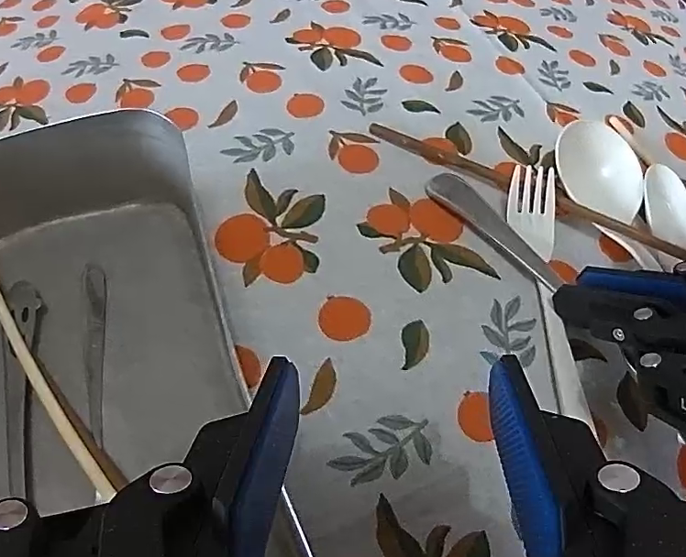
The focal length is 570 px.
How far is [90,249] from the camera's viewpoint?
236 millimetres

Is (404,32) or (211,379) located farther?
(404,32)

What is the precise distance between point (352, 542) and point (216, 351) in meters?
0.088

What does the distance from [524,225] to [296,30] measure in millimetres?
208

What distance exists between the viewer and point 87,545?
2.80 inches

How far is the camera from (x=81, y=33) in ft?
1.125

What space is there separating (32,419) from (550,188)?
9.90 inches

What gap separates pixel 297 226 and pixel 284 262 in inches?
0.82

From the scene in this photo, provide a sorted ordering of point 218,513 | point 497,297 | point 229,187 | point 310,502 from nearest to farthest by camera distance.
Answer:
1. point 218,513
2. point 310,502
3. point 497,297
4. point 229,187

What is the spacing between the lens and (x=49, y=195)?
0.229m

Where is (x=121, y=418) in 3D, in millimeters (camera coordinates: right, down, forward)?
(-83, 53, 194)

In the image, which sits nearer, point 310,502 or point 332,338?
point 310,502

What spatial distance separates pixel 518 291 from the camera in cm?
24.1

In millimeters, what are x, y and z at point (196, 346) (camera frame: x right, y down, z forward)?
(-57, 27, 215)

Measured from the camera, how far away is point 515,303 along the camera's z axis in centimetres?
23.7

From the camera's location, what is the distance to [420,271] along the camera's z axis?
24.5cm

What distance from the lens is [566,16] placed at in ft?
1.325
